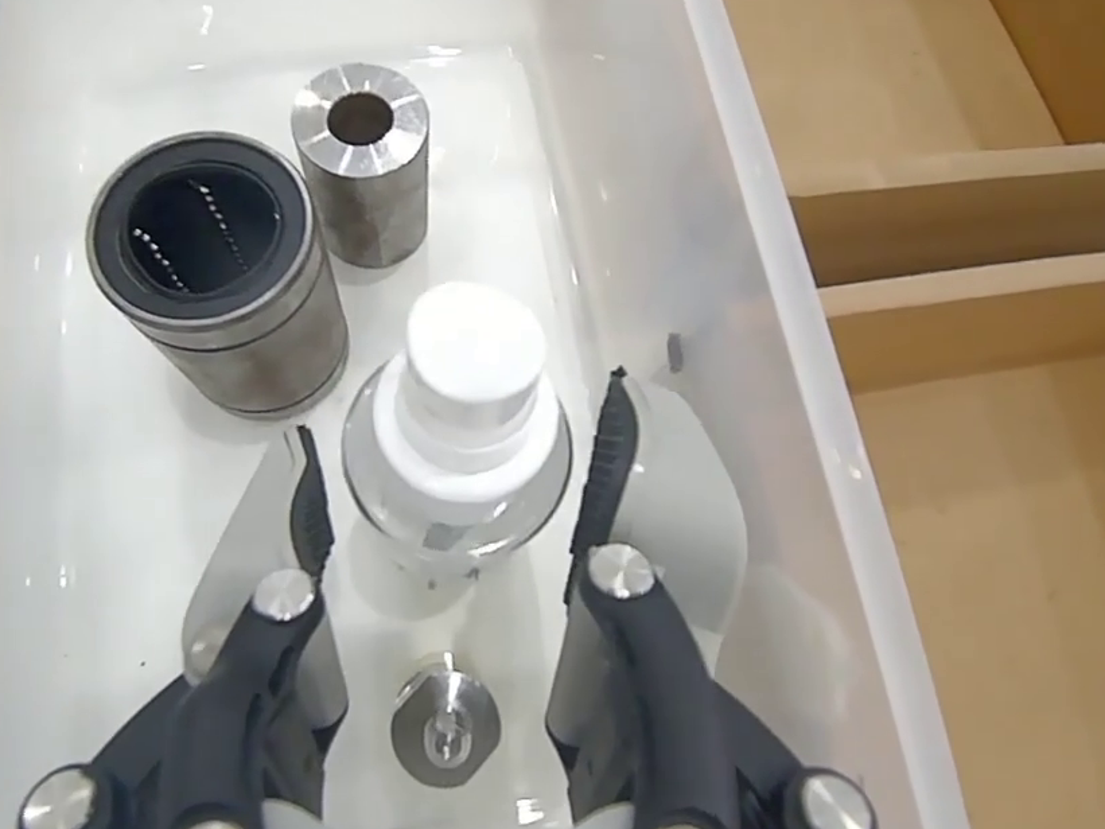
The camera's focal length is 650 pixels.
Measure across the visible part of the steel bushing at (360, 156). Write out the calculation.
Real span ≈ 5.9 cm
Opposite edges: (360, 63), (360, 265)
Span in pixels = 265 - 63 = 202 px
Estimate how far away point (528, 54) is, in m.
0.242
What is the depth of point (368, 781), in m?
0.177
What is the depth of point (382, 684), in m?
0.184
